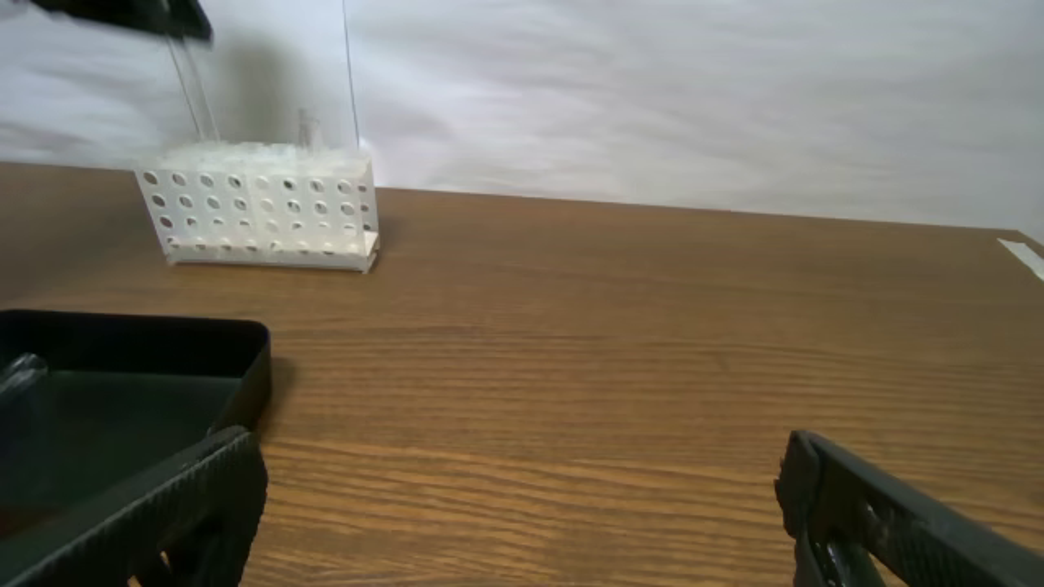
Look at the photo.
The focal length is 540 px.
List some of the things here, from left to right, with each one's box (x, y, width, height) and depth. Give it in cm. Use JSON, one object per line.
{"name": "black plastic tray", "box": [0, 310, 271, 241], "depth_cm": 33.4}
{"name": "white perforated rack", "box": [135, 142, 245, 130], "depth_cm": 44.5}
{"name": "clear plastic tube", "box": [168, 38, 52, 104], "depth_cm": 57.7}

